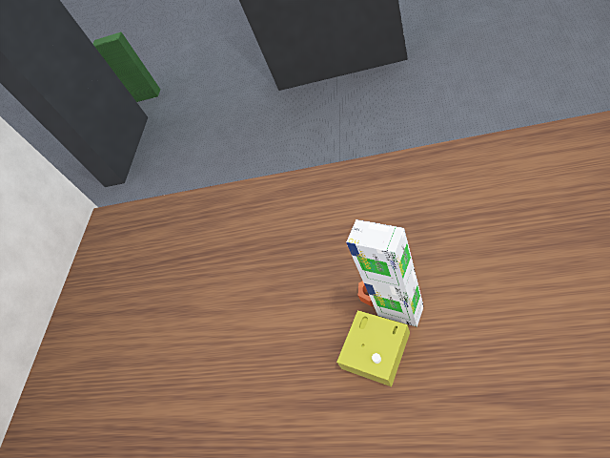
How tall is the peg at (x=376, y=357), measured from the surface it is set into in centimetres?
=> 0.8
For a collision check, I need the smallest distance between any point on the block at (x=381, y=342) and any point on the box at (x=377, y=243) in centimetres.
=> 1.1
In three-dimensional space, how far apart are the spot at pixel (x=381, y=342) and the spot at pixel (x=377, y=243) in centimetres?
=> 19.6
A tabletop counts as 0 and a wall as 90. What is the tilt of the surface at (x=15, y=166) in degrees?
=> 90
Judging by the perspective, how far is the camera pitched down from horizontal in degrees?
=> 50
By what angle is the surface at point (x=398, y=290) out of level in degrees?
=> 90
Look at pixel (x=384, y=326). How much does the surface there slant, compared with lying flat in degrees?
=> 0
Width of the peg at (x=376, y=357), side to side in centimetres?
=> 1.2
